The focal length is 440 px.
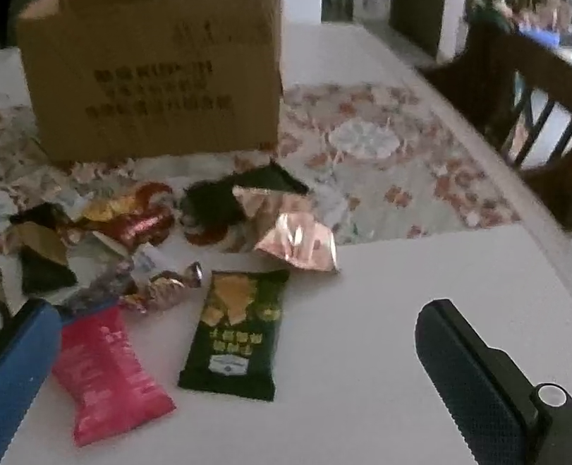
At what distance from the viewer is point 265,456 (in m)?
0.199

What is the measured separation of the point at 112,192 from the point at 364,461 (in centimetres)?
28.5

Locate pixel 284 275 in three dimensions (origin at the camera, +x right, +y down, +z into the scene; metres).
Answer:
(-0.001, 0.028, 0.284)

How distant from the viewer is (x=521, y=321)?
26.4 cm

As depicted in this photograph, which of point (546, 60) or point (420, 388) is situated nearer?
point (420, 388)

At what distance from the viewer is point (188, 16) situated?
0.305 m

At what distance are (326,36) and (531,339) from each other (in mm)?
605

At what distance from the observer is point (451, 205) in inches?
13.99

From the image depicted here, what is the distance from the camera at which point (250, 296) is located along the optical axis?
0.865 ft

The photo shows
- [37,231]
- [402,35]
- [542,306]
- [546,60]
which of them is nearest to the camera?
[542,306]

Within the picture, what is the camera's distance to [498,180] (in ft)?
1.257

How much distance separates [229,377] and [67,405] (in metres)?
0.093

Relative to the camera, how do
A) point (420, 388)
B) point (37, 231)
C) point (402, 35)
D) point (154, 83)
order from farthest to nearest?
point (402, 35)
point (154, 83)
point (37, 231)
point (420, 388)

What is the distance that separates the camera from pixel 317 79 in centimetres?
54.5

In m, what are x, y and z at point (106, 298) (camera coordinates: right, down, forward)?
(-0.108, 0.043, 0.250)

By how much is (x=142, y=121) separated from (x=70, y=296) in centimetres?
18.3

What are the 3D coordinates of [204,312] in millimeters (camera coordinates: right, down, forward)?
(-47, 48, 253)

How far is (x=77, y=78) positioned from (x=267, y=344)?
0.873ft

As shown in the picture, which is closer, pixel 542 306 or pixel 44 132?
pixel 542 306

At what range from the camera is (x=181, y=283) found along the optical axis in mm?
263

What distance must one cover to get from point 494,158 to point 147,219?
0.341 meters

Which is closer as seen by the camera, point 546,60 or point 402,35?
point 546,60

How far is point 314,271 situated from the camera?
29.6 centimetres
